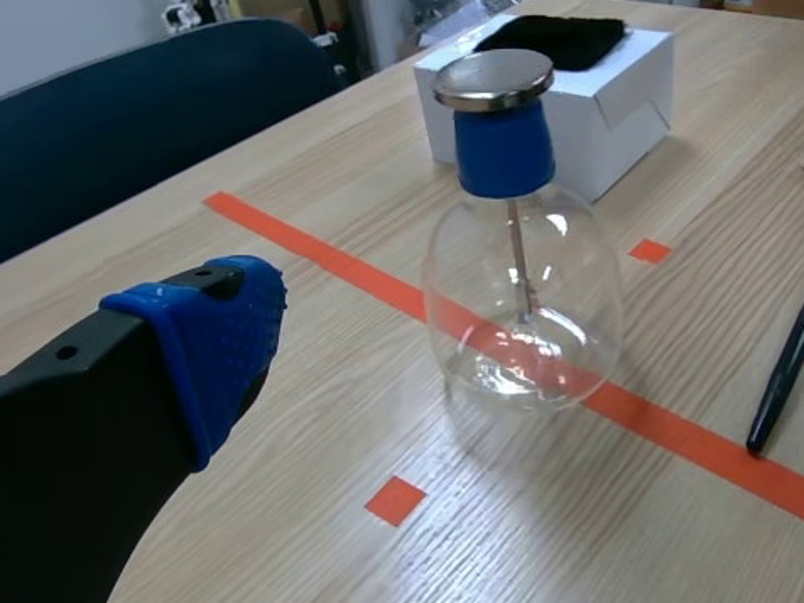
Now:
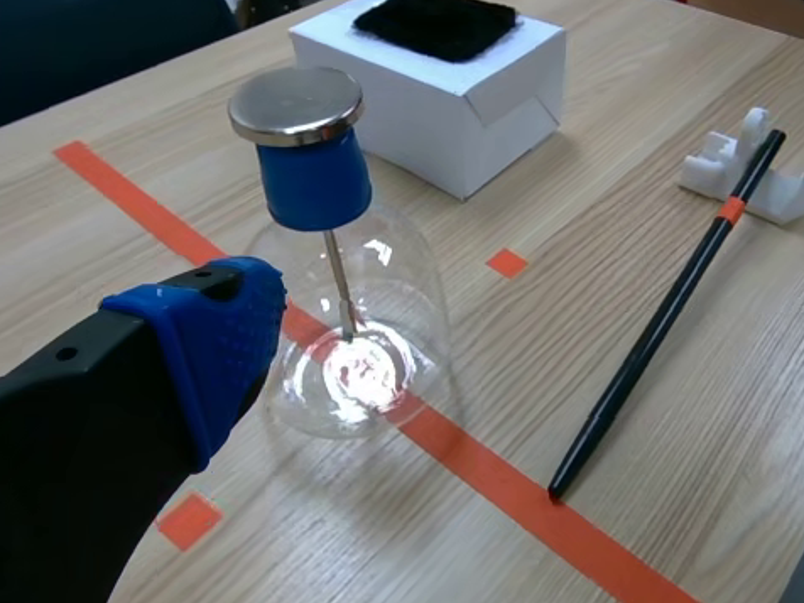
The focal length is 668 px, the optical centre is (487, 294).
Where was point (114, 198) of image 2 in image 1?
[264, 233]
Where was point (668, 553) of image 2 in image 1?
out of view
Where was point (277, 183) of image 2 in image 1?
[470, 154]
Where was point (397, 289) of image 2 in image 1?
[585, 252]
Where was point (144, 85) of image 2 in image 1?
[271, 139]
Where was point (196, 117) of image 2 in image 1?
[324, 160]
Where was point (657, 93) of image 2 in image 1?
[759, 93]
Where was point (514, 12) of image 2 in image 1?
[623, 24]
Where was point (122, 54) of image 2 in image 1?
[246, 117]
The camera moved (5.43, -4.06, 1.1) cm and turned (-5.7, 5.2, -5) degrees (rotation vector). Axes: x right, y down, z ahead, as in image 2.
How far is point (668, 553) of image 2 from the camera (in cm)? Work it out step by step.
Same point in image 1: out of view, so can't triangulate
Depth by eye ~ 27.2 cm
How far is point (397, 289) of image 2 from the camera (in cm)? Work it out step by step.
Same point in image 1: (585, 252)
Lens distortion: small
With the camera's turn undone = (585, 252) rotated by (5.7, -5.2, 5) degrees = (531, 192)
Shift in x = 531 - 397 = 134 px
Pixels from centre = 531 - 487 = 44 px
Depth = (focal length * move right - pixels from centre * move ahead) / shift = (668 * 5.43 - 44 * 1.1) / 134 = (3627.24 - 48.4) / 134 = 3578.84 / 134 = 26.7 cm
